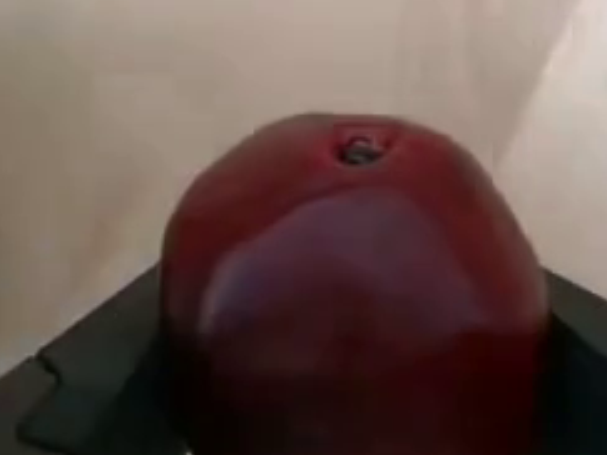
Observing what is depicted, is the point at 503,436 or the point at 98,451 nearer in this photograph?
the point at 98,451

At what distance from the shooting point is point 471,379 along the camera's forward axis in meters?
0.081

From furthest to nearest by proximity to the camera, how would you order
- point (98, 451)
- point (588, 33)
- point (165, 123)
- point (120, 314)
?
point (165, 123) > point (588, 33) > point (120, 314) > point (98, 451)

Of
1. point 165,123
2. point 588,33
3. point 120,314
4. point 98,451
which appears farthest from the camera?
point 165,123

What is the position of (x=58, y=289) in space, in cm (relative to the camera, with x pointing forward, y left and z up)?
(16.8, 5.2, -1.3)

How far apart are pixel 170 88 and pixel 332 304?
93 millimetres

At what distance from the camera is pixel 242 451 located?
0.084 metres

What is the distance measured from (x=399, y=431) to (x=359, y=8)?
0.090 meters

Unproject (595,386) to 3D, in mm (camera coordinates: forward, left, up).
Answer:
(77, -27, -14)

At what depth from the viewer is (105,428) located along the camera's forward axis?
0.210ft

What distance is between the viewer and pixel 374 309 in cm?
7.8

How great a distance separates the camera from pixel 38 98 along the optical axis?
0.550ft

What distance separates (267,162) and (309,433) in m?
0.027

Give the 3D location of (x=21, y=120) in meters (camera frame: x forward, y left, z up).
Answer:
(0.169, 0.061, 0.023)

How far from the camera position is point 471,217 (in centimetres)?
8.2

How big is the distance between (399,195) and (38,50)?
0.115 metres

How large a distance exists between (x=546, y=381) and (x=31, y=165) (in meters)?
0.121

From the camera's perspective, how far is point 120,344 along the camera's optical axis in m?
0.076

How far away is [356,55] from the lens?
0.148 metres

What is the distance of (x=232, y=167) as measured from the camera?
86 millimetres

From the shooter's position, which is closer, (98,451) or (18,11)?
(98,451)

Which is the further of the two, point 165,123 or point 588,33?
point 165,123
